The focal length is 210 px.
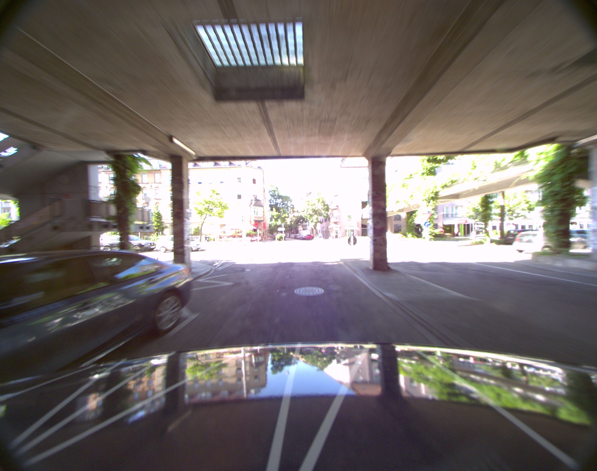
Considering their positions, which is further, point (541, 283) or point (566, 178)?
point (566, 178)

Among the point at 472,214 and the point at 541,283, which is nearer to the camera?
the point at 541,283

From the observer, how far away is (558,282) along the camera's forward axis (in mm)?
6802

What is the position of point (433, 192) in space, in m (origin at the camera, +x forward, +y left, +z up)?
(18.94, -12.05, 4.12)

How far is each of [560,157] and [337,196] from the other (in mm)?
36196

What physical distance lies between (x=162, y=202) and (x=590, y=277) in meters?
55.6

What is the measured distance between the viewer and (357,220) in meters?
44.0

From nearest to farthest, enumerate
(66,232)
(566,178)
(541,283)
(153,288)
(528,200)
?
(153,288)
(541,283)
(66,232)
(566,178)
(528,200)

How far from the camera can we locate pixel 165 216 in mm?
45215

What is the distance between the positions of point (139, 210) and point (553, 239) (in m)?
19.7

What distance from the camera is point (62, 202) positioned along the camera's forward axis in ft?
32.7

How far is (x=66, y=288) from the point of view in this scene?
7.42ft

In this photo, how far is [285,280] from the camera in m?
7.71

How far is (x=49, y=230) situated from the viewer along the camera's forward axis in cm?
841

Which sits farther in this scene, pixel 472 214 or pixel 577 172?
pixel 472 214

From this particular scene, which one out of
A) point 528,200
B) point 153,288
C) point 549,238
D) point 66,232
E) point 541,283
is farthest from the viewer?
point 528,200

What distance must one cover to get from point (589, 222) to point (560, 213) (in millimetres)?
1367

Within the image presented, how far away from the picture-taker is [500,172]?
13.0 meters

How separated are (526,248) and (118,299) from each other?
64.9 feet

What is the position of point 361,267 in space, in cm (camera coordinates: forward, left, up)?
(937, -278, -131)

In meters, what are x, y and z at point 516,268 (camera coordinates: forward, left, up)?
(9.37, -9.71, -1.36)

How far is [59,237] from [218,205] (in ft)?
85.1

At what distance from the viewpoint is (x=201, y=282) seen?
783 cm
